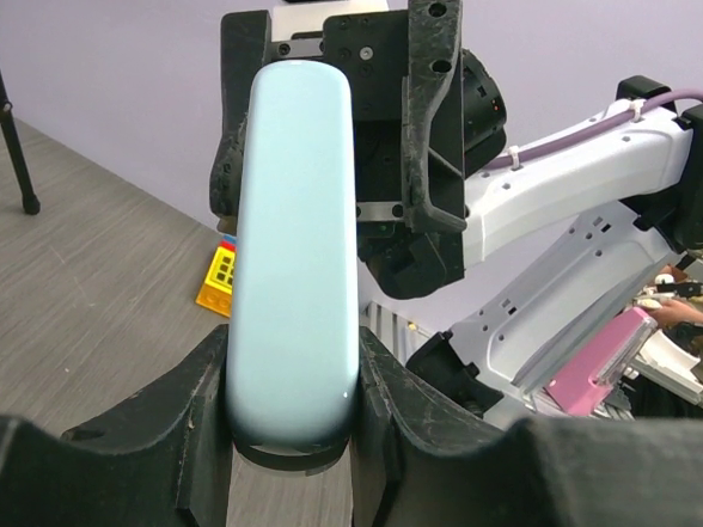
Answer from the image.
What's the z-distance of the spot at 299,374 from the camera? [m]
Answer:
0.105 m
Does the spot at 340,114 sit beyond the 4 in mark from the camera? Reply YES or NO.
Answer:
YES
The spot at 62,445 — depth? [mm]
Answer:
38 mm
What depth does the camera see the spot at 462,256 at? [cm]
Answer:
36.3 cm
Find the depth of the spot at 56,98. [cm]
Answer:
72.4 cm
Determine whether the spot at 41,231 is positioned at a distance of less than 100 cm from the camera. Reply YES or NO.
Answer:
YES
